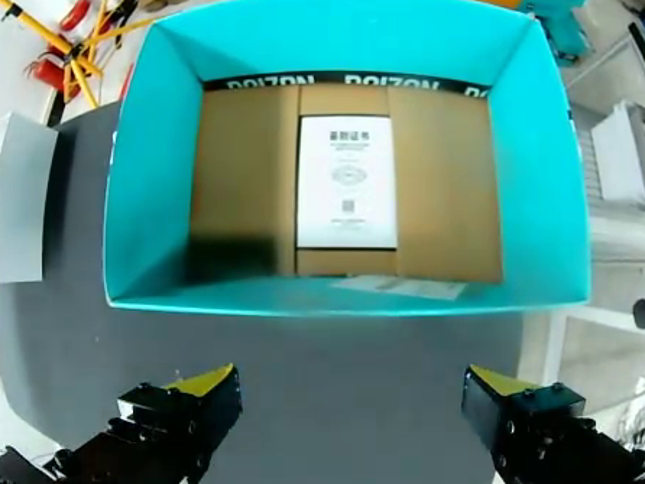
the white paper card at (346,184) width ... 111 mm
